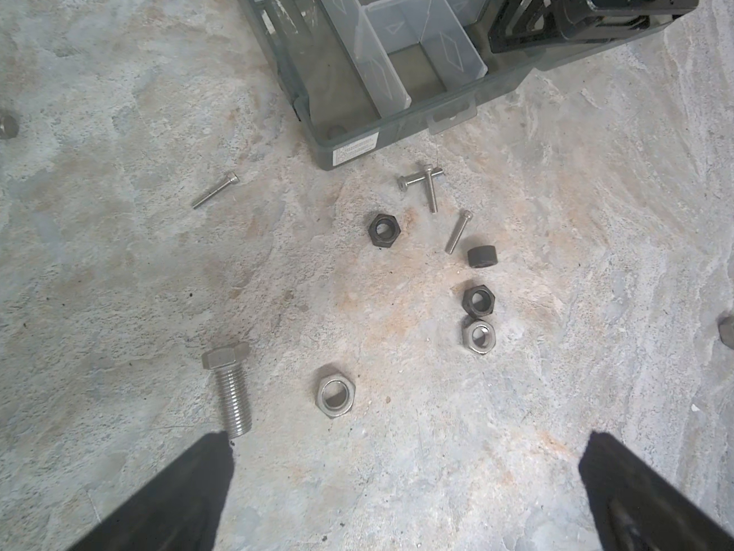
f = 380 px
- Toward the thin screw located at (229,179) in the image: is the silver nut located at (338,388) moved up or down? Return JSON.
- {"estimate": "up"}
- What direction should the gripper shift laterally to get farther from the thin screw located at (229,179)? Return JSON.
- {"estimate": "right"}
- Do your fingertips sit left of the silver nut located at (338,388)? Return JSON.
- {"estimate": false}
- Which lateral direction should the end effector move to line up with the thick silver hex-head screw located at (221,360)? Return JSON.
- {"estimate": "left"}
